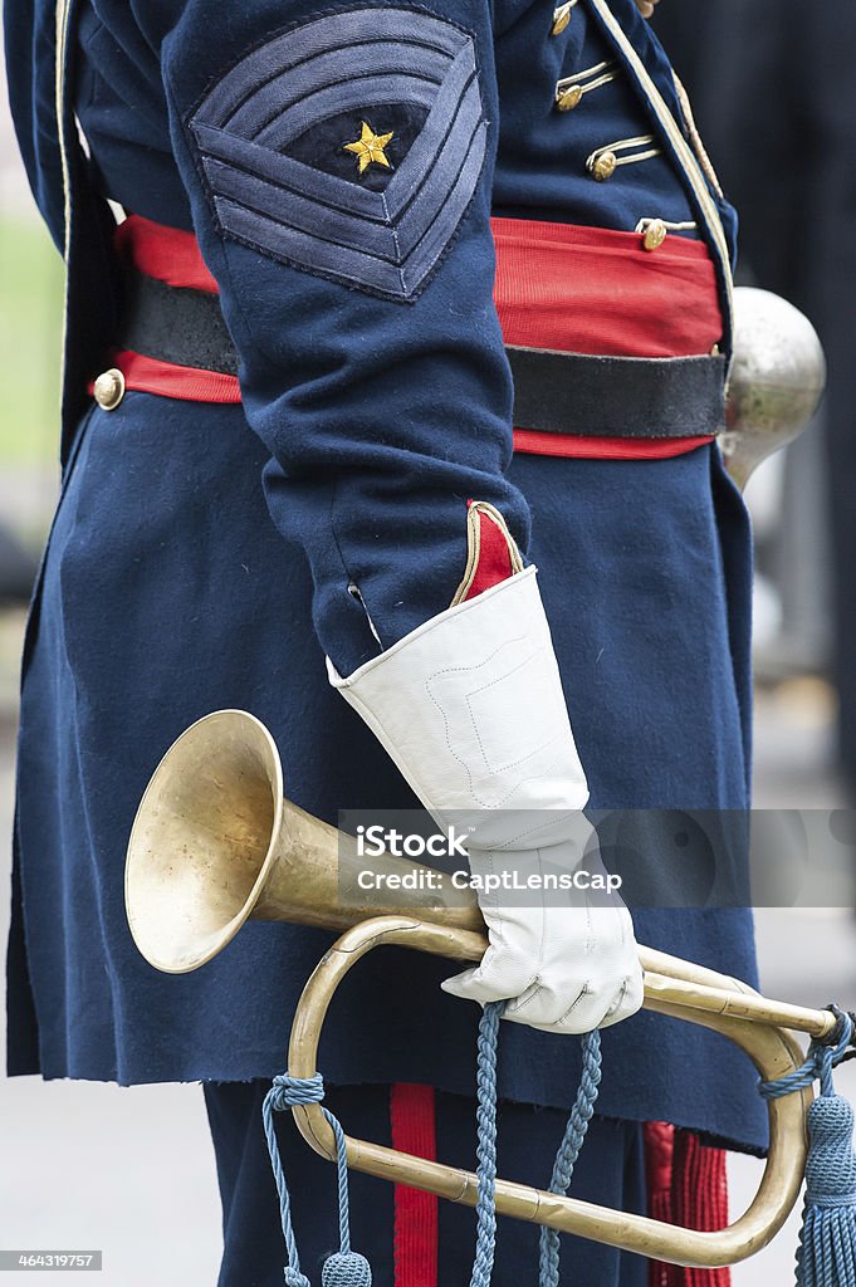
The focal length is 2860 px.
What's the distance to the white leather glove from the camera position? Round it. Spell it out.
one hundred fifty-seven centimetres
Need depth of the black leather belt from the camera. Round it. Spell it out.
one hundred seventy-three centimetres
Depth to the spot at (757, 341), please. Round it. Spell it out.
two hundred centimetres
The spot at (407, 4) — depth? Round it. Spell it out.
one hundred fifty-eight centimetres
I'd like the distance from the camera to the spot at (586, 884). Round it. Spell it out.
one hundred sixty centimetres
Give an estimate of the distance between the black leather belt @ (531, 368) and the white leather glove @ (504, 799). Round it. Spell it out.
thirty centimetres
